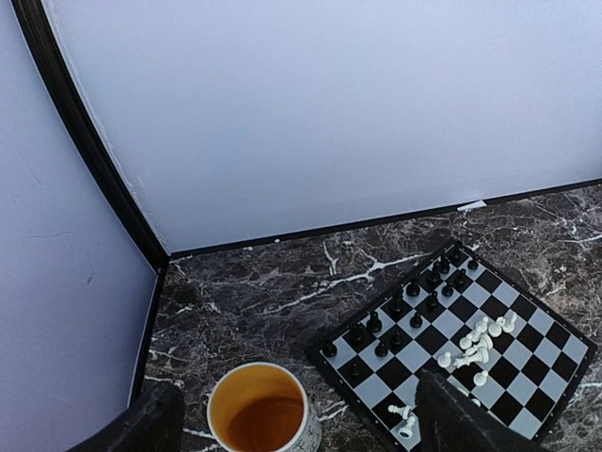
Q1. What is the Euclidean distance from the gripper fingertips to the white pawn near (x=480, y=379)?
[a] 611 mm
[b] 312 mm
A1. b

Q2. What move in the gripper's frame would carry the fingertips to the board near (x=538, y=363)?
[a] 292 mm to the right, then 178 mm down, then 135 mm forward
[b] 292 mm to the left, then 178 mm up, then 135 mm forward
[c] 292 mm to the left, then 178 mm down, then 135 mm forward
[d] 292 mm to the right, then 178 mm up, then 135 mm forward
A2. a

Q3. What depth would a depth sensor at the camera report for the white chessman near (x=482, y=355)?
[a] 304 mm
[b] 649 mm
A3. a

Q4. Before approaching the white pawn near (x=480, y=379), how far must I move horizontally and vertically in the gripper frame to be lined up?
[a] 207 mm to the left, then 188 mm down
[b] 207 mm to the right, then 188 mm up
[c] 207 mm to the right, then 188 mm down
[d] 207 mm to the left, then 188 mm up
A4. c

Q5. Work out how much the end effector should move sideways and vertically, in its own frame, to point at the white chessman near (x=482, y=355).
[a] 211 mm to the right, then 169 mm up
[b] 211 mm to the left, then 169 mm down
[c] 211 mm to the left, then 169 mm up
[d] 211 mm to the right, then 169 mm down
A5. d

